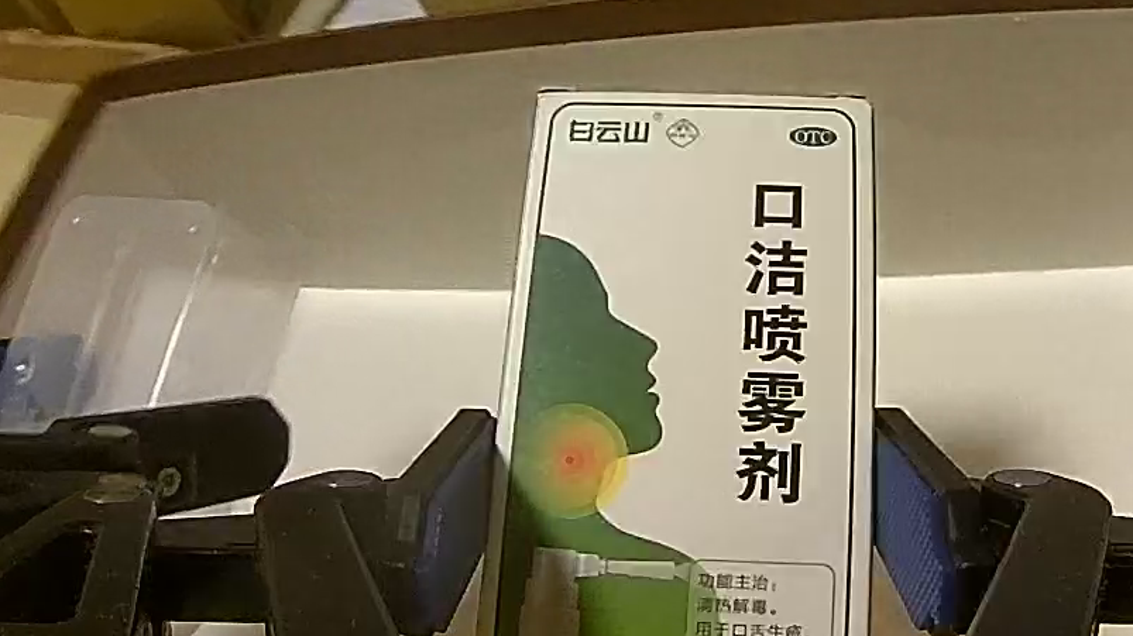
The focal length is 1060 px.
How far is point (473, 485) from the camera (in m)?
0.122
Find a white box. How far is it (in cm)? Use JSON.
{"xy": [679, 523], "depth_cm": 12.9}
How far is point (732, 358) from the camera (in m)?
0.137
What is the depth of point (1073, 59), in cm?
24.3
